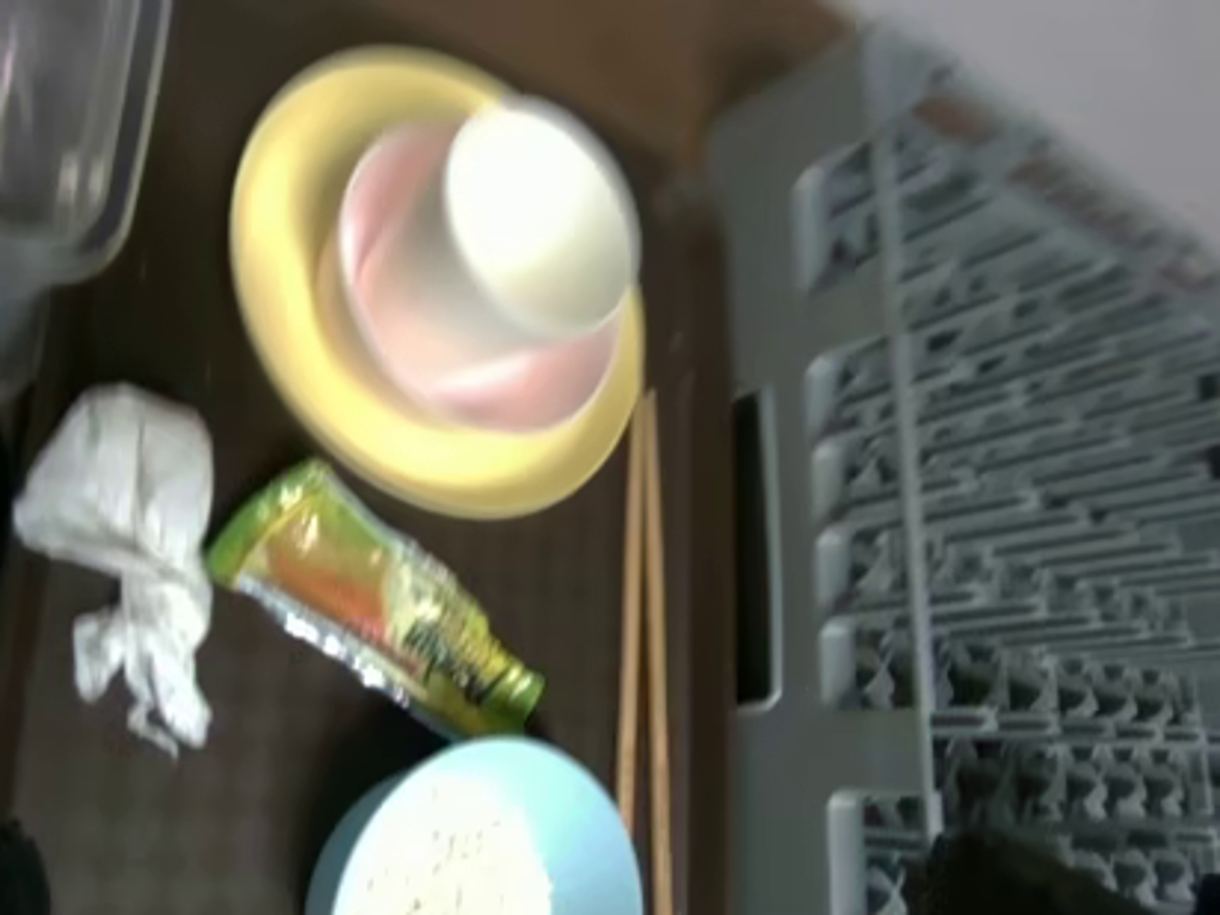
Which half of the photo, right or left, would you crop off to get rid of the snack wrapper?
a. right
b. left
b. left
If the camera pans right, will the snack wrapper drift toward the middle of the frame?
a. no
b. yes
a. no
Pushing the cup in a straight line until it touches the white tissue: which way does the cup travel in the camera's view, right or left?
a. left
b. right
a. left
If someone said the cup is to the right of the white tissue in this photo, would they be wrong?
a. no
b. yes
a. no
